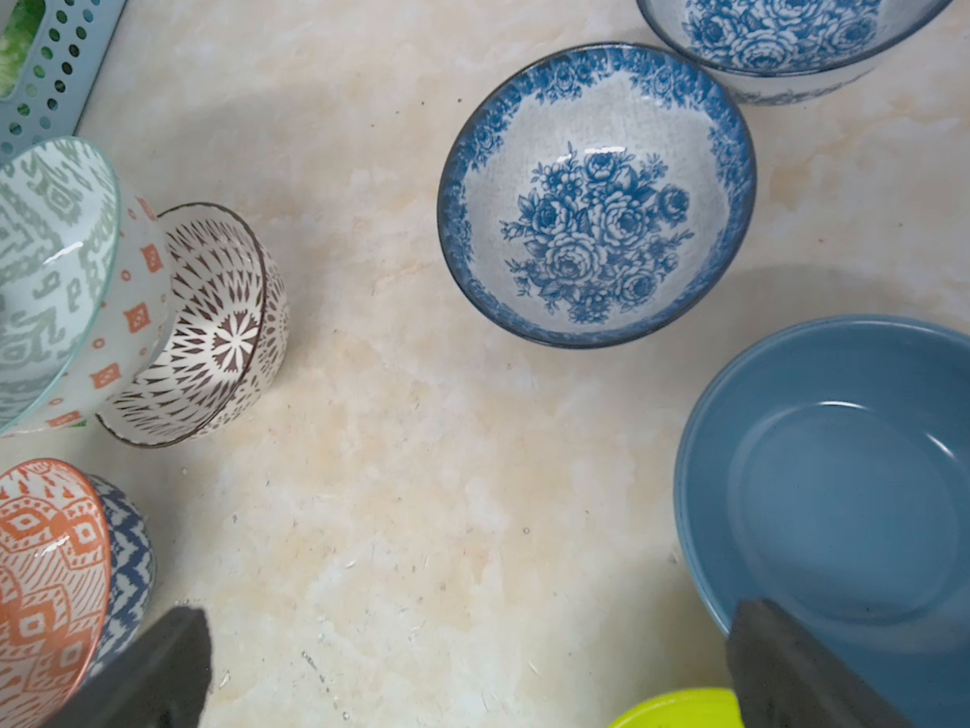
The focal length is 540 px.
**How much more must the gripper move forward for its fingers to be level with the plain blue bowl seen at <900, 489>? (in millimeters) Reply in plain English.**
The approach-axis offset between the TCP and the plain blue bowl seen at <900, 489> is 78 mm.

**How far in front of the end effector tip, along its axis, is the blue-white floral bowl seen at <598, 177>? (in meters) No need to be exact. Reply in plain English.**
The gripper's remaining advance to be level with the blue-white floral bowl seen at <598, 177> is 0.19 m.

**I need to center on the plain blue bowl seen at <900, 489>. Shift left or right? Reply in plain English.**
To reach the plain blue bowl seen at <900, 489>, the hand has to go right.

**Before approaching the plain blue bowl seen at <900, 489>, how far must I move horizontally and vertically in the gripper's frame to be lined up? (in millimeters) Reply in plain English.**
Aligning the claw with the plain blue bowl seen at <900, 489> in gripper coordinates takes 152 mm to the right and 51 mm down.

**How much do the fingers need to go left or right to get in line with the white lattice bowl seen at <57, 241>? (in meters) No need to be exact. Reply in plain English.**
The lateral offset of the white lattice bowl seen at <57, 241> from the gripper fingertips is 0.18 m to the left.

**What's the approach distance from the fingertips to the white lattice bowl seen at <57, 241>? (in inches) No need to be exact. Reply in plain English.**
The remaining forward travel before the fingers are even with the white lattice bowl seen at <57, 241> is 6 in.

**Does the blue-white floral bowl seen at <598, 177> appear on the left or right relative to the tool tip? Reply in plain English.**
With the gripper as reference, the blue-white floral bowl seen at <598, 177> sits to the right.

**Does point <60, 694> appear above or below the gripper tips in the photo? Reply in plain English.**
Point <60, 694> appears below the gripper tips in the photo.

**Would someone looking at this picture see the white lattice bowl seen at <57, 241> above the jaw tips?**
Yes.

